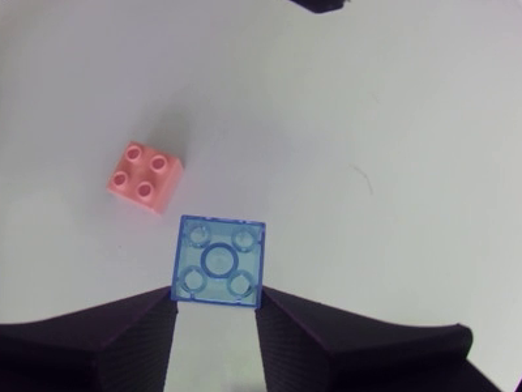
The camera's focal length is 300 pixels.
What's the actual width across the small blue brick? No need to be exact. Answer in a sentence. The width across the small blue brick works out to 3 cm.
